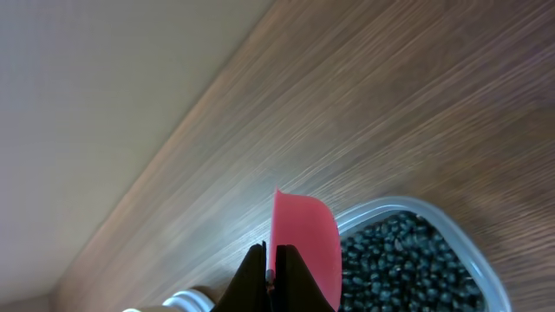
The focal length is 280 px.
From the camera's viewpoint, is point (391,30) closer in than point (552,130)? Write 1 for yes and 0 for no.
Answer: 0
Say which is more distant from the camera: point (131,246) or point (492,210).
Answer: point (131,246)
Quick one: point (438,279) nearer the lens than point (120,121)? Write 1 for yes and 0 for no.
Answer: 1
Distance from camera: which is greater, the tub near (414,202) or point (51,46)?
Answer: point (51,46)
